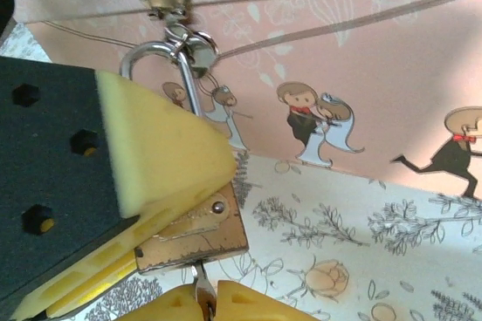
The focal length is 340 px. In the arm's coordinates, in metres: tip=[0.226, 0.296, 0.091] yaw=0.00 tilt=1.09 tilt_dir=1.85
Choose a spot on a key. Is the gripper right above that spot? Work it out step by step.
Key: at (201, 280)
Where the gripper would land: (209, 304)
Gap right in the picture ≈ 0.002 m
Gap up in the picture ≈ 0.004 m
Picture right, in the arm's axes = (cos(yaw), sin(yaw)) = (cos(0.00), sin(0.00)) = (1.000, 0.000)
Picture up, in the arm's axes = (-sin(yaw), cos(yaw)) = (0.000, 1.000)
Move = gap right * picture right + gap up * picture up = 0.002 * (1.000, 0.000) + 0.004 * (0.000, 1.000) = (0.002, 0.004) m
Target = tip + move = (0.226, 0.296) + (0.002, 0.004) = (0.228, 0.300) m
Distance to move = sqrt(0.002^2 + 0.004^2) = 0.004 m
Lined up (within 0.02 m)? 0.004 < 0.02, so yes
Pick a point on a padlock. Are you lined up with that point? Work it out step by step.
Padlock: at (189, 236)
Where the gripper would land: (209, 304)
Gap right in the picture ≈ 0.004 m
Gap up in the picture ≈ 0.013 m
Picture right, in the arm's axes = (cos(yaw), sin(yaw)) = (cos(0.00), sin(0.00)) = (1.000, 0.000)
Picture up, in the arm's axes = (-sin(yaw), cos(yaw)) = (0.000, 1.000)
Move = gap right * picture right + gap up * picture up = 0.004 * (1.000, 0.000) + 0.013 * (0.000, 1.000) = (0.004, 0.013) m
Target = tip + move = (0.226, 0.296) + (0.004, 0.013) = (0.230, 0.309) m
Distance to move = sqrt(0.004^2 + 0.013^2) = 0.014 m
Lined up (within 0.02 m)? 0.014 < 0.02, so yes
